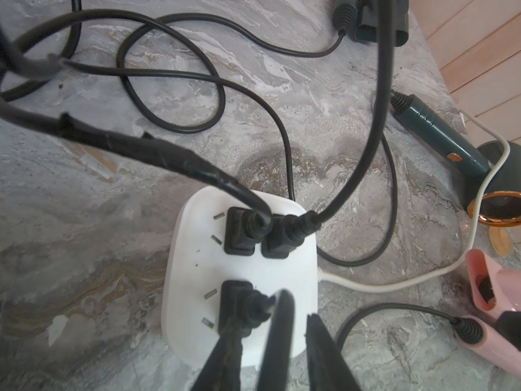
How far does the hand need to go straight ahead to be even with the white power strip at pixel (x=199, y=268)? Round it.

Roughly 3cm.

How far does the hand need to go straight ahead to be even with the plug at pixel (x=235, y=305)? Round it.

Roughly 2cm.

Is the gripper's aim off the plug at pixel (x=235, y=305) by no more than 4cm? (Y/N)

Y.

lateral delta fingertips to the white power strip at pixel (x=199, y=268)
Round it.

Left: 4cm.

